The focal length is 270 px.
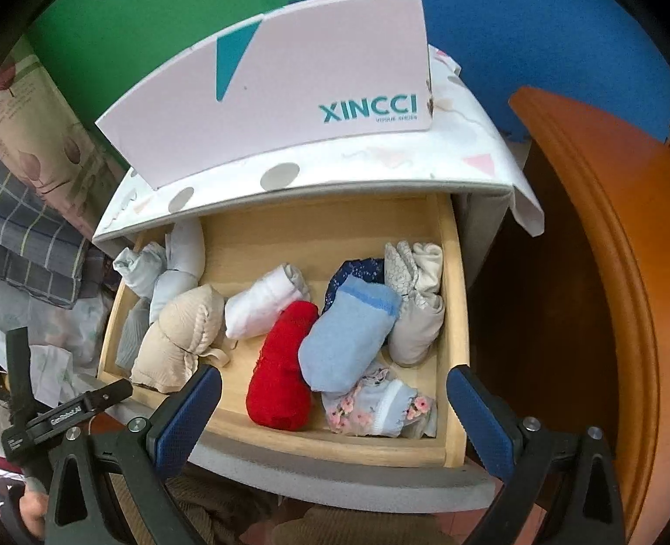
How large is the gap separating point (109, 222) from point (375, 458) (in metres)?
0.395

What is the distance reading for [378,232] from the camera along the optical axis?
31.7 cm

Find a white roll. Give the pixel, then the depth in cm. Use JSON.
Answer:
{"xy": [261, 307], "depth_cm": 25.3}

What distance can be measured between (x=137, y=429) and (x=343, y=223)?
306 millimetres

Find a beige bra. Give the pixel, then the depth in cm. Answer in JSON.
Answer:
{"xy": [183, 337], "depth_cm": 24.3}

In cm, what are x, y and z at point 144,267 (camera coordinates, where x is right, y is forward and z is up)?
(-24.6, 28.7, 1.0)

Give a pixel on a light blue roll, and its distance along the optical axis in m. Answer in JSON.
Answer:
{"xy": [348, 337], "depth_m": 0.214}

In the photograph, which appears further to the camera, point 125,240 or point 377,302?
point 125,240

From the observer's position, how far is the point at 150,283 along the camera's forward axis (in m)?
0.291

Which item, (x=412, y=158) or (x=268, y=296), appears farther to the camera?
(x=268, y=296)

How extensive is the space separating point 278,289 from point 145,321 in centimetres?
19.8

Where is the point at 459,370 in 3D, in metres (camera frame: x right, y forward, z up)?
(0.050, 0.095, -0.039)

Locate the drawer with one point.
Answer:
(453, 298)

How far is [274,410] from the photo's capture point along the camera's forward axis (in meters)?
0.203

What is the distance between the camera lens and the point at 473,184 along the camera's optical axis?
155 mm

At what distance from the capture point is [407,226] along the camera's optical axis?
12.31 inches

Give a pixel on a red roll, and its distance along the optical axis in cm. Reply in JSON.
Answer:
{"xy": [283, 372], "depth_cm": 21.9}

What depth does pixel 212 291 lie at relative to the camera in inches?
11.03

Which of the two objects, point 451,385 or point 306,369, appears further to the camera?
point 306,369

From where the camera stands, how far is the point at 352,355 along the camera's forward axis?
0.686ft

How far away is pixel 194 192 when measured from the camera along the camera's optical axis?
0.700 ft

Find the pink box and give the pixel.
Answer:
(287,102)

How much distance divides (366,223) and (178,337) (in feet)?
0.828
